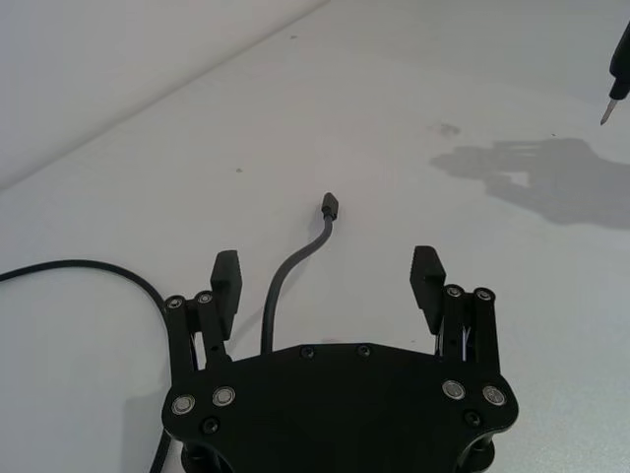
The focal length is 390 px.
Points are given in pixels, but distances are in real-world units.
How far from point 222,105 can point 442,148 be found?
0.222 meters

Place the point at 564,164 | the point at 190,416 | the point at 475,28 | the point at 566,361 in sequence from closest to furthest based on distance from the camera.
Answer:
1. the point at 190,416
2. the point at 566,361
3. the point at 564,164
4. the point at 475,28

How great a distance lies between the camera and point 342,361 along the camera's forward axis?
0.105 meters

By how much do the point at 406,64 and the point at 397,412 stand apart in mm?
403

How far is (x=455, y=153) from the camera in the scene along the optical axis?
0.302 metres

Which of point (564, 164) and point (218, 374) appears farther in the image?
point (564, 164)

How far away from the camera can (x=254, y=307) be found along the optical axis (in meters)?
0.226

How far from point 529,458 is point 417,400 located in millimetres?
106

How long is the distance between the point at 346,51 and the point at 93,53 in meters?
0.268

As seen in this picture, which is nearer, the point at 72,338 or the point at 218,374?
the point at 218,374

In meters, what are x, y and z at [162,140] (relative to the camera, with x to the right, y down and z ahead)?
(-0.144, -0.084, 0.362)

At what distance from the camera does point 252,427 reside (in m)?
0.088

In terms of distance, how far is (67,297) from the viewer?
24.8cm

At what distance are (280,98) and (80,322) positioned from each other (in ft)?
0.888

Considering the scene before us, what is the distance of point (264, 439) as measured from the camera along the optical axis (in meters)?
0.086

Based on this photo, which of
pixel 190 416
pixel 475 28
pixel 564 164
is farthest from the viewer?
pixel 475 28

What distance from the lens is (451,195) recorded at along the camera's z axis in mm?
271

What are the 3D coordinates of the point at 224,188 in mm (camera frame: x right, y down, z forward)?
(-72, -33, 304)

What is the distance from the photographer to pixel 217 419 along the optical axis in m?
0.092

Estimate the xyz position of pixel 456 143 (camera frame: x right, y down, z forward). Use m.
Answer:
(0.112, -0.070, 0.311)

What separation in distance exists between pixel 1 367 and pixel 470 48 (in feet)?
1.613

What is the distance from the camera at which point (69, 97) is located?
1.077 ft
